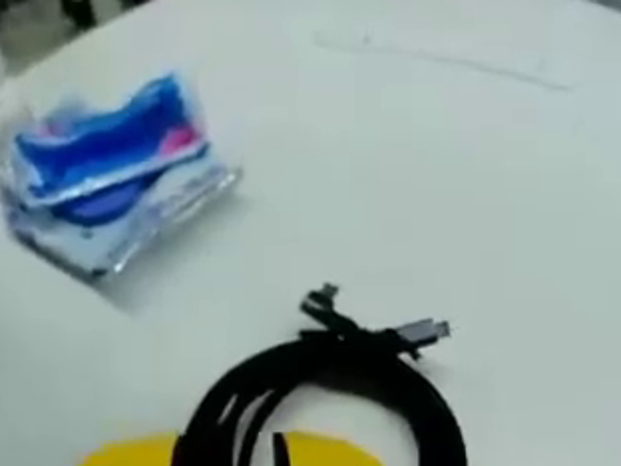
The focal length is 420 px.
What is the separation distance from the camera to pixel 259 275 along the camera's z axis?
20.7 centimetres

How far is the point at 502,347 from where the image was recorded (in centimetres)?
17.2

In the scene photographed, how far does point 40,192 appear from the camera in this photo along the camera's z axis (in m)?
0.233

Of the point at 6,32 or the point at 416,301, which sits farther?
the point at 6,32

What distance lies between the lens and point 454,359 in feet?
0.557

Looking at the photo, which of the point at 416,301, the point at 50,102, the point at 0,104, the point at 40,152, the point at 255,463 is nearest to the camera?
the point at 255,463

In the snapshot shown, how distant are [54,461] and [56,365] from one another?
0.050m

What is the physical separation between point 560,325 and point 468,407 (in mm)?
66

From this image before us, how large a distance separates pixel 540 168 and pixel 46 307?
323 mm

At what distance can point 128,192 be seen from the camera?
0.243 metres

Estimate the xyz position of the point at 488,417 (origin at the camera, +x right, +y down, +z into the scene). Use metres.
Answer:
(0.076, 0.072, 0.149)

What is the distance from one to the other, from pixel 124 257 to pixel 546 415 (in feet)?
0.687

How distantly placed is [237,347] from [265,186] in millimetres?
112

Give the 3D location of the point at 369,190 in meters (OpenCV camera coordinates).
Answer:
(0.036, -0.025, 0.250)

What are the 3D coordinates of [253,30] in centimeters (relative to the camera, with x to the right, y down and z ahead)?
(-6.1, -25.7, 49.0)

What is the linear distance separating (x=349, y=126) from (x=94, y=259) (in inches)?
7.80

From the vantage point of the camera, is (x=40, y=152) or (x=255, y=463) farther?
(x=40, y=152)

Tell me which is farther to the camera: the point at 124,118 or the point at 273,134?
the point at 273,134

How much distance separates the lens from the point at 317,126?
12.01 inches

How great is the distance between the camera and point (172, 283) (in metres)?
0.204

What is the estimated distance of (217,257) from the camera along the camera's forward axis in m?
0.216

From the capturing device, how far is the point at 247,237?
0.741ft

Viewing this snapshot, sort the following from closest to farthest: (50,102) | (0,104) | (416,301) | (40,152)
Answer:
(416,301) < (40,152) < (0,104) < (50,102)
